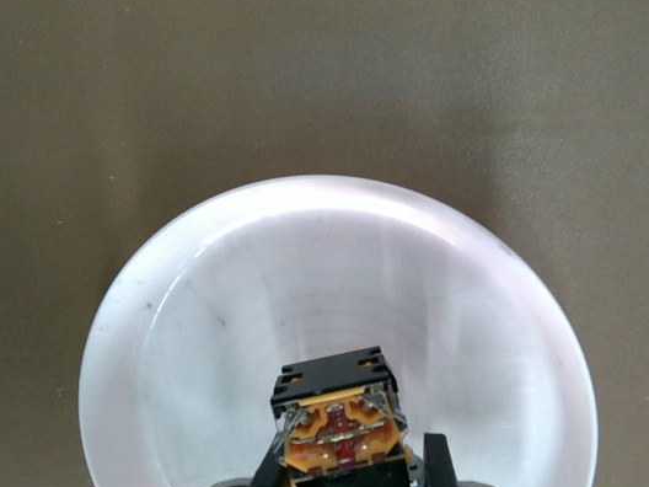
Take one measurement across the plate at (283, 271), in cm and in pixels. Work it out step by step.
Real span ≈ 17.0 cm
Opposite edges: (88, 343), (578, 344)
Span in pixels = √((578 − 88)² + (344 − 343)²) = 490 px
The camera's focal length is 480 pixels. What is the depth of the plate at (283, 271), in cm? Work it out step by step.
Depth = focal length × real span ÷ span in pixels = 480 × 17.0 ÷ 490 = 16.7 cm
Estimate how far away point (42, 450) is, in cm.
20.1
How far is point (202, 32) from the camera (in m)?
0.161
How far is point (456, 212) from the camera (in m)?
0.153
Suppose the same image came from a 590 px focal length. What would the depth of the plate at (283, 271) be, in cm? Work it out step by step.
Depth = focal length × real span ÷ span in pixels = 590 × 17.0 ÷ 490 = 20.5 cm
